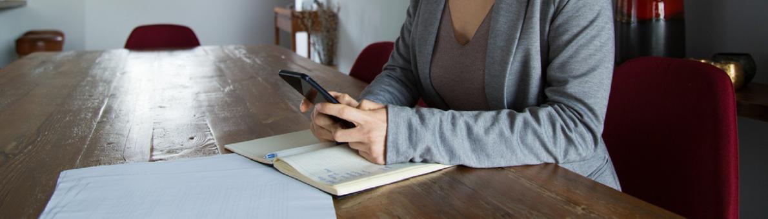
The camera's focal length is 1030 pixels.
The longest measurement of the open notebook at (326,162) is around 0.9 ft.
